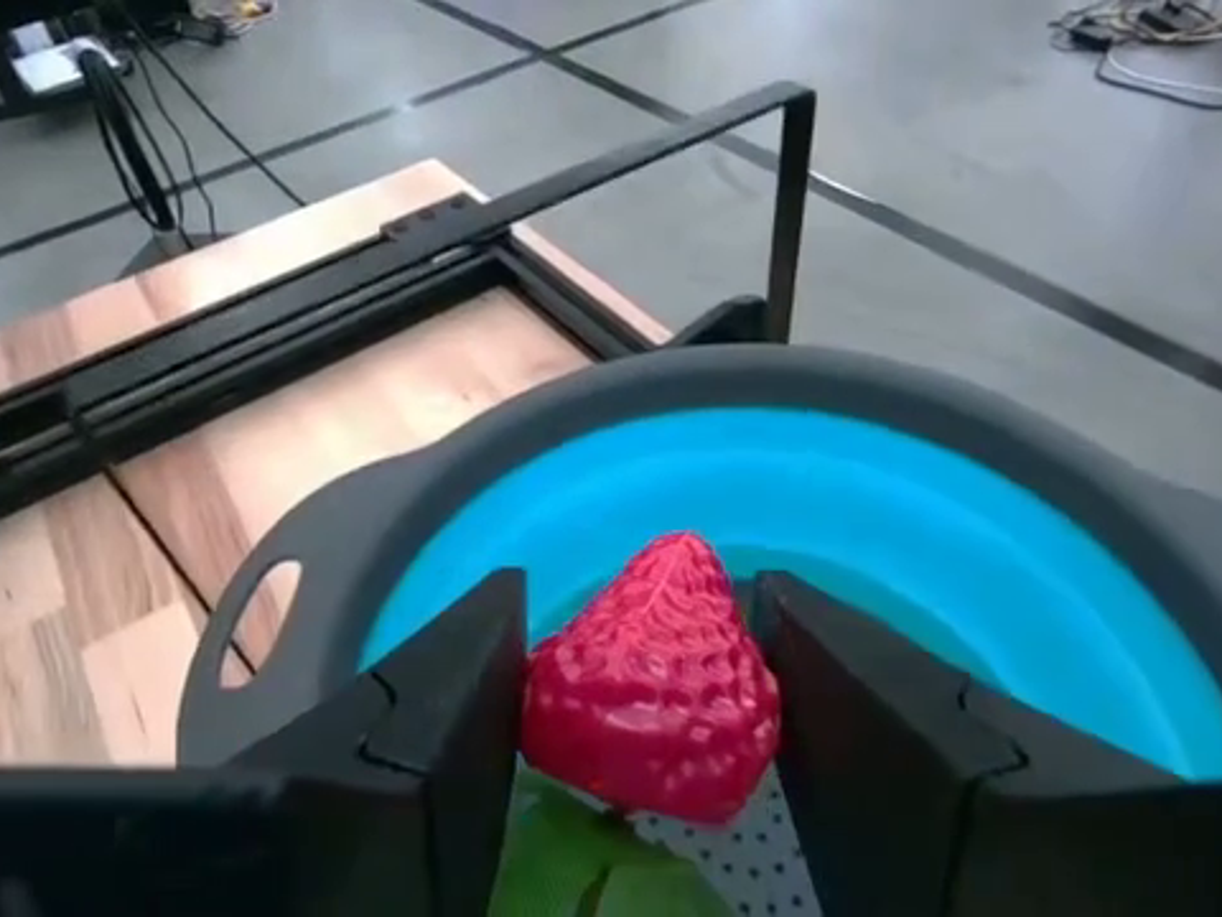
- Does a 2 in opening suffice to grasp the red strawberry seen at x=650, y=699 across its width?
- Yep
